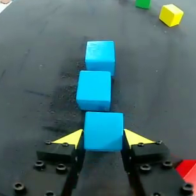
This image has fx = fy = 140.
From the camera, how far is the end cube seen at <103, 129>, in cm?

approx. 10.0 cm

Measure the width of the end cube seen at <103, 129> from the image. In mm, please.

approx. 32 mm

